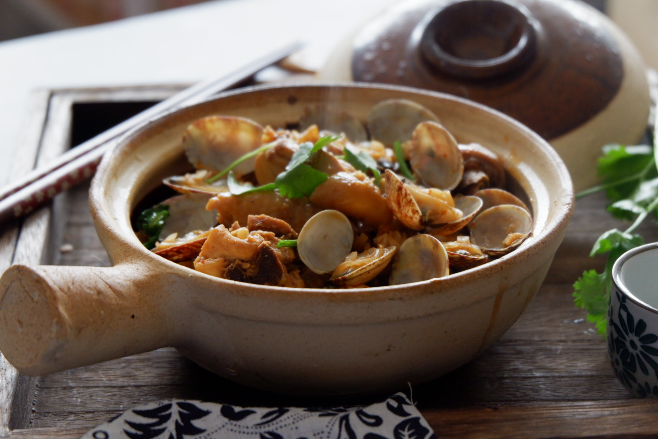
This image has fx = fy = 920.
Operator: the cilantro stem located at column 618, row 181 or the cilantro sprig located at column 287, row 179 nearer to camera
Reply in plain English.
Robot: The nearer one is the cilantro sprig.
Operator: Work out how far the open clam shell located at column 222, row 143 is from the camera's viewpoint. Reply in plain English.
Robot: It's 407 mm away.
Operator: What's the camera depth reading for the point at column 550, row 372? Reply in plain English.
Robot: 351 mm or so.
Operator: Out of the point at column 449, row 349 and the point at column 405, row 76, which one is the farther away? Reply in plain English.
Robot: The farther one is the point at column 405, row 76.
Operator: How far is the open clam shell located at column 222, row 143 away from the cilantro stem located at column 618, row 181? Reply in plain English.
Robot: Around 197 mm.
